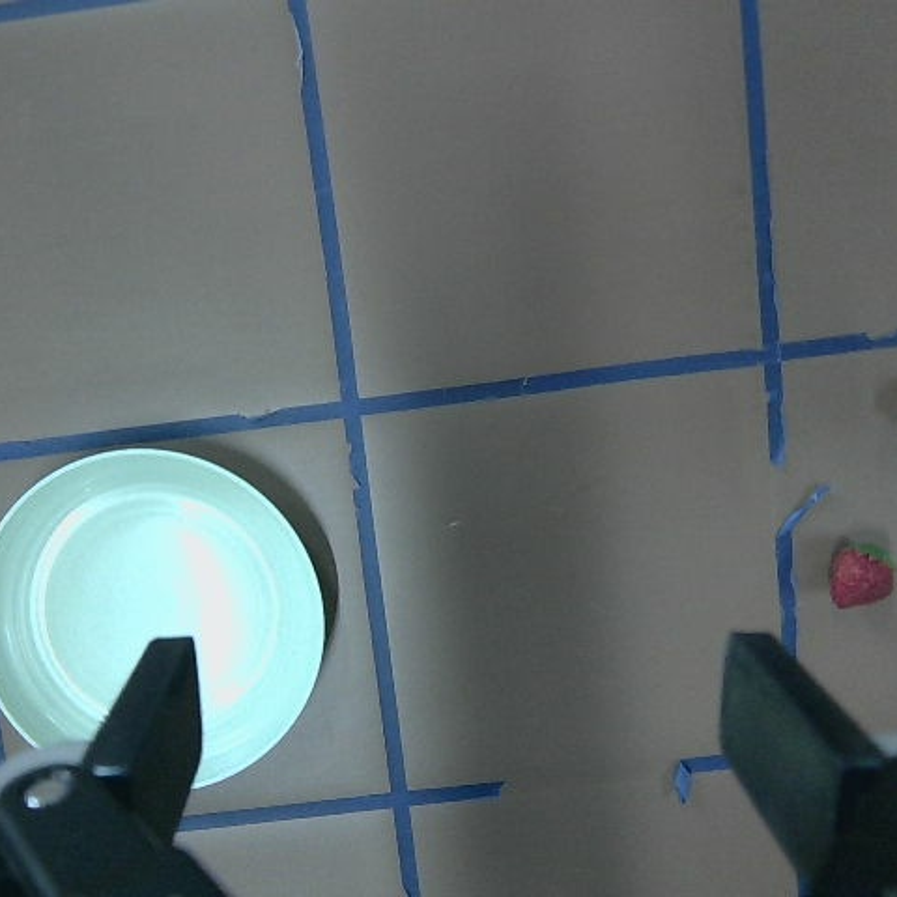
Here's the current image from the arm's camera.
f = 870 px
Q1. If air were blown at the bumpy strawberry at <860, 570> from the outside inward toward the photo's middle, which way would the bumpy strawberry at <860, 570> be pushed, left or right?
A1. Left.

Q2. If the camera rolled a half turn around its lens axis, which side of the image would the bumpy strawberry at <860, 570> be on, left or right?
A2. Left.

